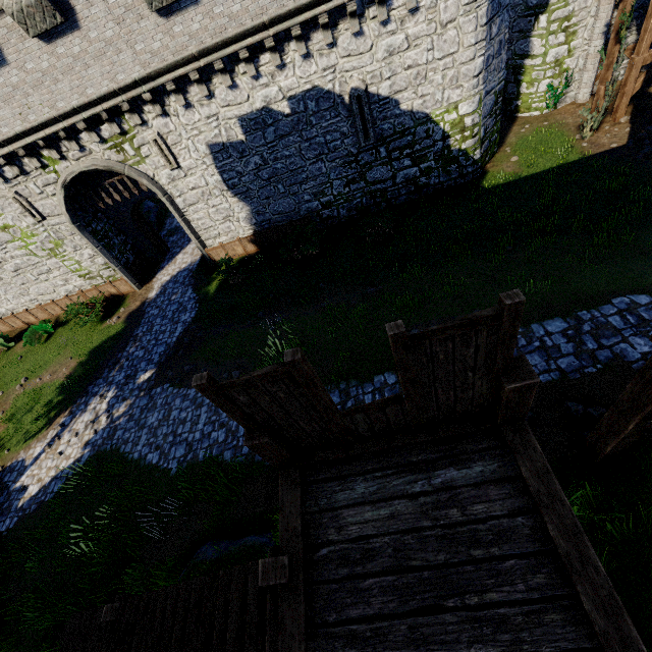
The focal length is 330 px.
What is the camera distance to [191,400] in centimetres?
1201

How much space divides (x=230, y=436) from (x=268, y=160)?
38.9 feet

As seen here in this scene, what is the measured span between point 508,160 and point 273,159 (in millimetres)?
11643

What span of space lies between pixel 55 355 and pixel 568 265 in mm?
23742

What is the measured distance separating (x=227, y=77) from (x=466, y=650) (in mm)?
16246

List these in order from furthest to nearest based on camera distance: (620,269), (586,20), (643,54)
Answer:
(586,20) > (643,54) > (620,269)

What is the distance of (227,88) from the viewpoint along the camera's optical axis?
1262cm

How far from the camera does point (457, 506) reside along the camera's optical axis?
12.5ft

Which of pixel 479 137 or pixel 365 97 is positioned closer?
pixel 365 97

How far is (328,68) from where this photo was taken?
490 inches

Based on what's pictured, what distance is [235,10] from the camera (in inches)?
421

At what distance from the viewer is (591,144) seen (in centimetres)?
1516

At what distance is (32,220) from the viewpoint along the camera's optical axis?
1580cm

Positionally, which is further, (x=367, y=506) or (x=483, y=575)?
(x=367, y=506)

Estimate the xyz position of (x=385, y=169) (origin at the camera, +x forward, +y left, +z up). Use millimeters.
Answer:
(15492, -2832, 7431)

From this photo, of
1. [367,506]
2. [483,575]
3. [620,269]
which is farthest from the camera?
[620,269]

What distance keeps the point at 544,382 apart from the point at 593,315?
1.99 meters

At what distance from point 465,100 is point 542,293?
9863 mm

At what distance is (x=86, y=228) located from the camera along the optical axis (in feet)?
55.0

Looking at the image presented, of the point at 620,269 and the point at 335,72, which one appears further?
the point at 335,72

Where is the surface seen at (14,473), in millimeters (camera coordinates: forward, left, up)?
(13133, 12538, -5930)

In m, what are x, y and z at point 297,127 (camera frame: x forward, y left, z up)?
(13.85, 1.19, 8.42)

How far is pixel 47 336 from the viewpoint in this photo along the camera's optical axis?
19125 mm
